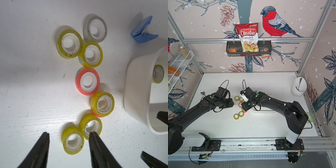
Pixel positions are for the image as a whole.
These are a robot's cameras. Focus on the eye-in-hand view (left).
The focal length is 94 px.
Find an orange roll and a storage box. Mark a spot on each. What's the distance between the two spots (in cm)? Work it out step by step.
Orange roll: at (78, 83), depth ≈ 19.3 cm
Storage box: at (137, 90), depth ≈ 19.7 cm
Gap in the image plane ≈ 12.6 cm
Depth gap = 19.7 − 19.3 = 0.4 cm
Distance = √(gap in the image plane² + depth gap²) = √(12.6² + 0.4²) = 12.6 cm
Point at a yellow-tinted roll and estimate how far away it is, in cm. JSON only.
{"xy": [64, 136], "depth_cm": 18.8}
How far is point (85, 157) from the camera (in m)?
0.220
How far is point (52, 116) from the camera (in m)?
0.190
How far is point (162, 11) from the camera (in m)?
0.257
